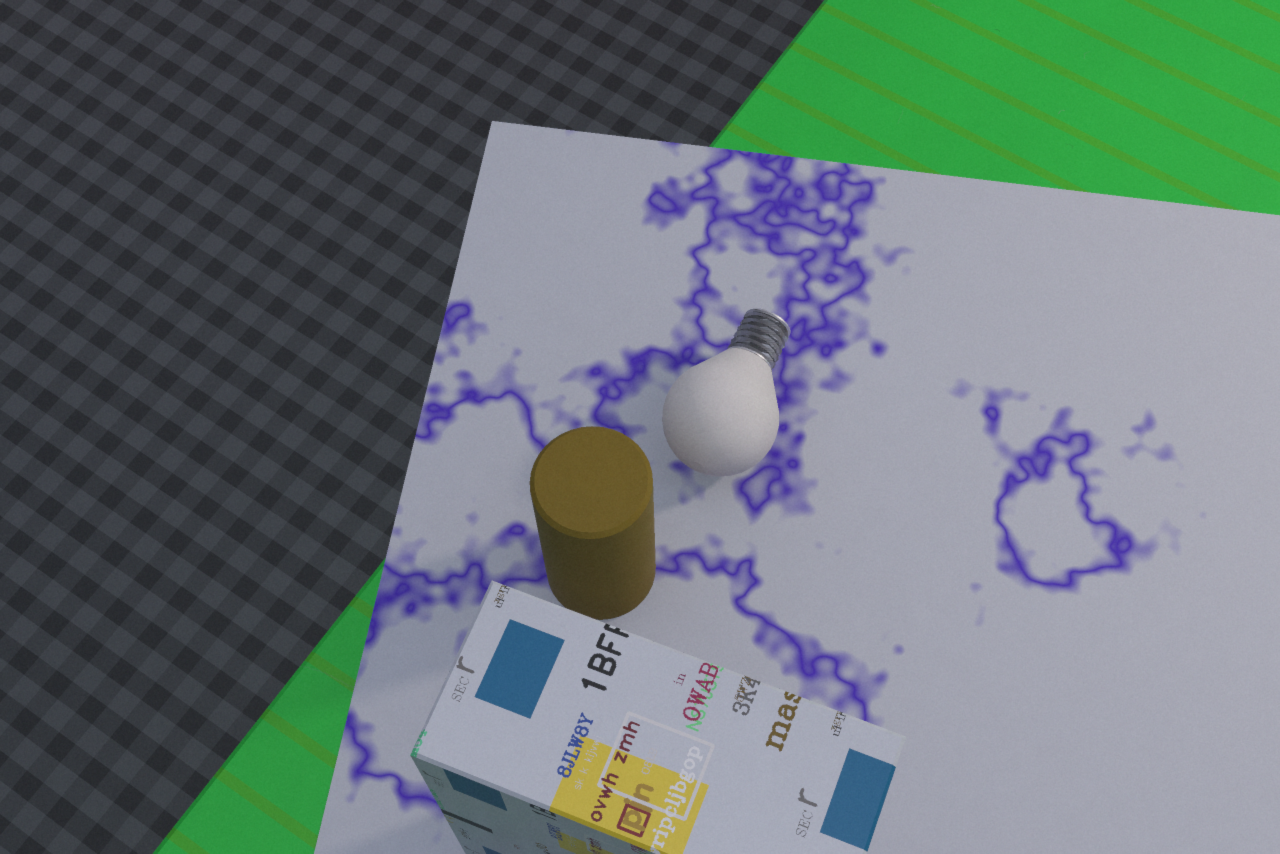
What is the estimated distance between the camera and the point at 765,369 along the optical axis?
53.4 centimetres

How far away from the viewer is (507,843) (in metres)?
0.389

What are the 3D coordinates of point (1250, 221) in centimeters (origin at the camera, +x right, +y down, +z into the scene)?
(21.6, -7.3, 58.6)

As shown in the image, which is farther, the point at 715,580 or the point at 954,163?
the point at 954,163

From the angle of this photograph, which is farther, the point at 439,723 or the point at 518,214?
the point at 518,214

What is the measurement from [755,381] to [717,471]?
0.031m

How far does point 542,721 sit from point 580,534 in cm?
12.5

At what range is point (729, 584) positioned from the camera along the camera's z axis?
1.738 feet

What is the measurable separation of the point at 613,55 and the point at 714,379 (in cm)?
122.6

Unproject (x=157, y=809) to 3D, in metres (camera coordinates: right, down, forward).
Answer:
(-0.397, 0.315, 1.360)

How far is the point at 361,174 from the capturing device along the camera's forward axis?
1632 mm

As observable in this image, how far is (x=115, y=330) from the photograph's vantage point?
156.0 cm

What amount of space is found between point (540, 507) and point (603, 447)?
25 mm

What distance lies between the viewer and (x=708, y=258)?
58.3cm

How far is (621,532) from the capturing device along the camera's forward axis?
1.523 feet

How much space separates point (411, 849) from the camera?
1.624 feet

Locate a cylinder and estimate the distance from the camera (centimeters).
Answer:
[595,520], 46.4 centimeters

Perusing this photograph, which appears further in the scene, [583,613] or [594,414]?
[594,414]
